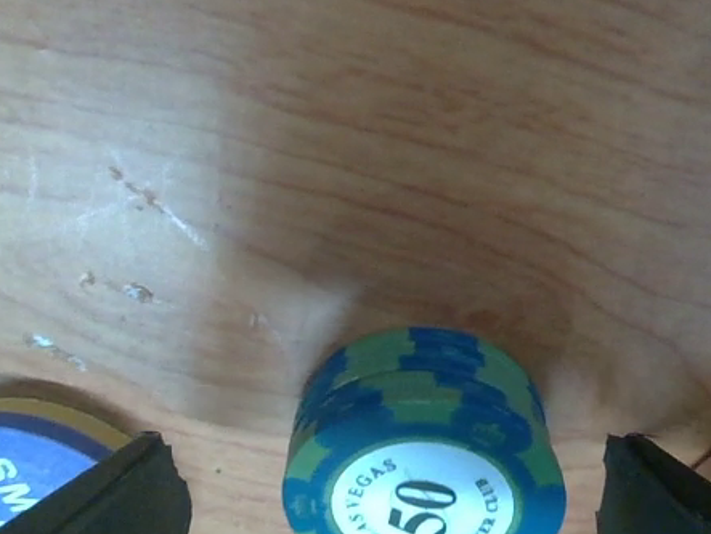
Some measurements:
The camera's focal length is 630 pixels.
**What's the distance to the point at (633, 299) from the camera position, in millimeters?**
Around 88 mm

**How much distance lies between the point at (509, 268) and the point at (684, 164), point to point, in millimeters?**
Around 26 mm

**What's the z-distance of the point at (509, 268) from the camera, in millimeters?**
Around 87 mm

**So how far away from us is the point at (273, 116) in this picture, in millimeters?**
Around 80 mm

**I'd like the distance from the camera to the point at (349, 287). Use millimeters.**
Around 92 mm

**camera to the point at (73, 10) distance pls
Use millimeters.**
Around 76 mm

